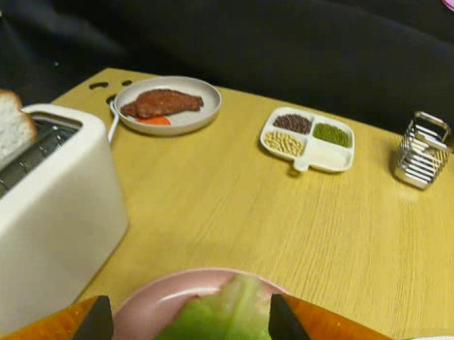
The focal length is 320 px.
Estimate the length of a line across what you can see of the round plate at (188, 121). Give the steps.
True size ≈ 20.0 cm
Edges: (116, 106), (219, 106)
Size in the image = 219 - 116 = 103 px
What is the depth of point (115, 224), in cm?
32.5
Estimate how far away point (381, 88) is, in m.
0.568
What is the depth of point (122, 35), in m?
0.705
